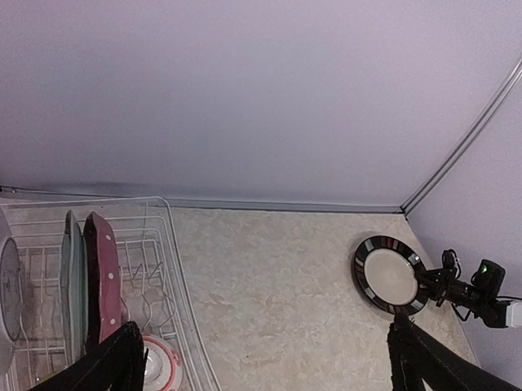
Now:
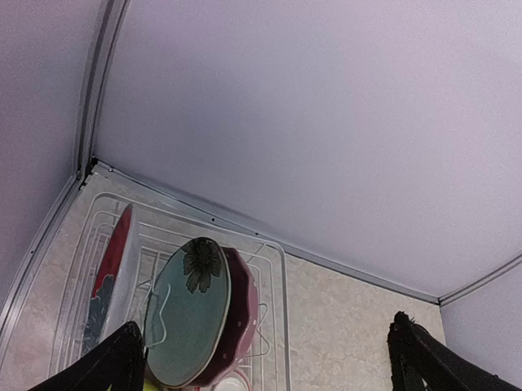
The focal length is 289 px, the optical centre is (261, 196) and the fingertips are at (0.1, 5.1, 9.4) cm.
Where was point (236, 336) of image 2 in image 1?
[95, 295]
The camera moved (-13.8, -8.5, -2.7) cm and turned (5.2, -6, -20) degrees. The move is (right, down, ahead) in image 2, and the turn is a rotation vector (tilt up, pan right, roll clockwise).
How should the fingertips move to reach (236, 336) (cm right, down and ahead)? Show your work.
Same point in image 1: (95, 295)
Lens distortion: too large to triangulate
Depth by eye ≈ 27.7 cm
Right of the camera ≈ -2.7 cm
Down from the camera ≈ 14.6 cm
Offset = (right, down, depth) - fingertips = (-2.7, 14.6, 27.7) - (0.1, 5.1, 9.4) = (-2.8, 9.5, 18.3) cm
Between the fingers? no
